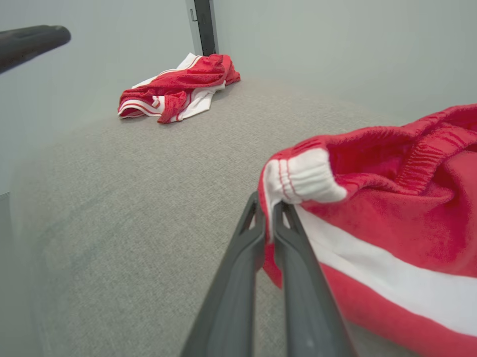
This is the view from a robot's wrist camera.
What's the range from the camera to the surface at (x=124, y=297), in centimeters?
18.8cm

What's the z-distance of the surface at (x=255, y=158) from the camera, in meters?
0.280m

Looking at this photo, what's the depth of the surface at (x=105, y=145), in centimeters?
35.3cm

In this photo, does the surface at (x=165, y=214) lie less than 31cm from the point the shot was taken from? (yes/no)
yes

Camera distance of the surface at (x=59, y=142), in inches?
15.3in

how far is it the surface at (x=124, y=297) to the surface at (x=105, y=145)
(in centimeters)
23.4cm

